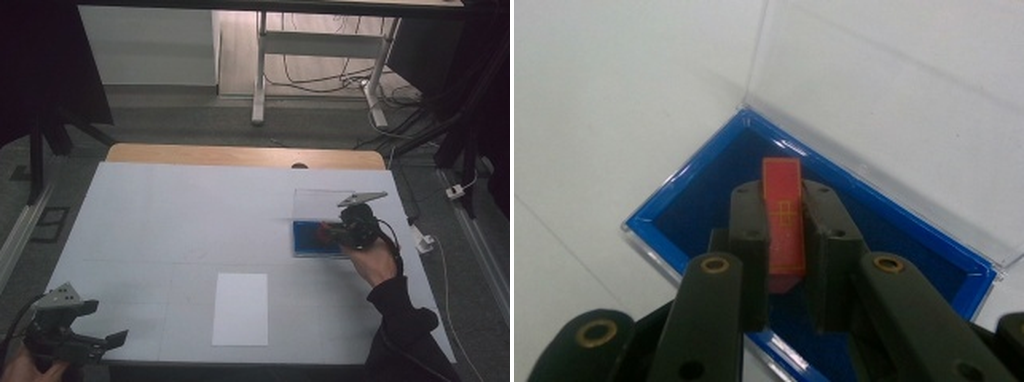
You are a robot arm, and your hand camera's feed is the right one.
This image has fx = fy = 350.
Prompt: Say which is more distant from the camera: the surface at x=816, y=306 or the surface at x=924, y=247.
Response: The surface at x=924, y=247.

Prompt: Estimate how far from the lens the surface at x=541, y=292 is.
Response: 15.3 cm.

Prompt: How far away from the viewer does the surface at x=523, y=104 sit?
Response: 20.1 cm.

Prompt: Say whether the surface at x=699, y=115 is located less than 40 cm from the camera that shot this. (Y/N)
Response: Y.

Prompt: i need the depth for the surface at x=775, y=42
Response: 22.1 cm.

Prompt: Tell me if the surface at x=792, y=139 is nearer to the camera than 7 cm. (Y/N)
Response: N.

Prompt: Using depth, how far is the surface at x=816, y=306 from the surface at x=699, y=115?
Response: 14.4 cm.

